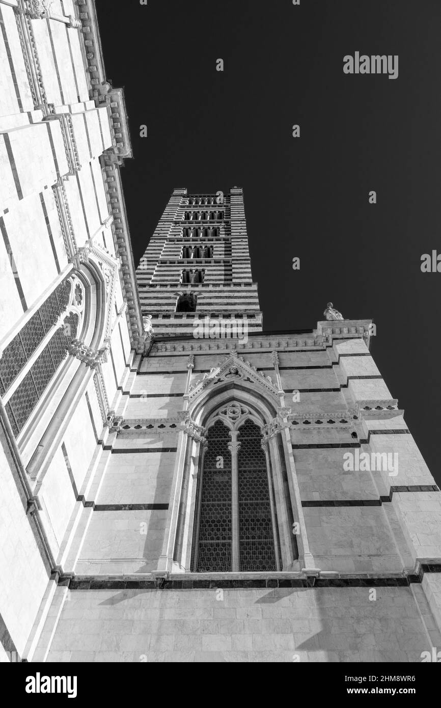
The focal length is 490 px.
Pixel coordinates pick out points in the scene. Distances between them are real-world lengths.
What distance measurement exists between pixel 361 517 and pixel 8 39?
11927 mm

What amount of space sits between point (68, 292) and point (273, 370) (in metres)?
6.73

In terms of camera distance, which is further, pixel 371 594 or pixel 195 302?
pixel 195 302

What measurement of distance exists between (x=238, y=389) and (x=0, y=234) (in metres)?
8.11

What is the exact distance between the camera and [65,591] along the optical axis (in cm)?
904

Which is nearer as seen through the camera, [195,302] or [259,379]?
[259,379]

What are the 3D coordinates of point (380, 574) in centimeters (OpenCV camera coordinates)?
(298, 411, 905)

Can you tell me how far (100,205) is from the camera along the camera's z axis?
1443 cm

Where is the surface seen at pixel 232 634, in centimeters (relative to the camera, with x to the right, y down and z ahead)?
(21, 475, 820)

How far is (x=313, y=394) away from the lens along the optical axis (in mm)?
14227

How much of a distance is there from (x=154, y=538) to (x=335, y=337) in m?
9.27

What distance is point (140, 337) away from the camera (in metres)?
17.1

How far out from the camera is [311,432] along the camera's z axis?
12789mm

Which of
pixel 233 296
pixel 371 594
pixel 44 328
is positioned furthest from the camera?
pixel 233 296

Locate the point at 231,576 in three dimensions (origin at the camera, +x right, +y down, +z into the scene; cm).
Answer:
(21, 419, 913)

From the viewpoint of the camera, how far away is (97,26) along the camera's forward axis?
1383 centimetres

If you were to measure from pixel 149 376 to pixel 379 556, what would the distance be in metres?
8.90

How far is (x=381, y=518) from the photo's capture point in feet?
34.1

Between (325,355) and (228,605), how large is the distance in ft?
30.6

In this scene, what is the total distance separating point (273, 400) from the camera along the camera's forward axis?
1376 cm

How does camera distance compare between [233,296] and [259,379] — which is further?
[233,296]

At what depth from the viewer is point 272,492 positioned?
11531 millimetres

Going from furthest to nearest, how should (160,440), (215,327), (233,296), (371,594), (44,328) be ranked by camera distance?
(233,296), (215,327), (160,440), (44,328), (371,594)
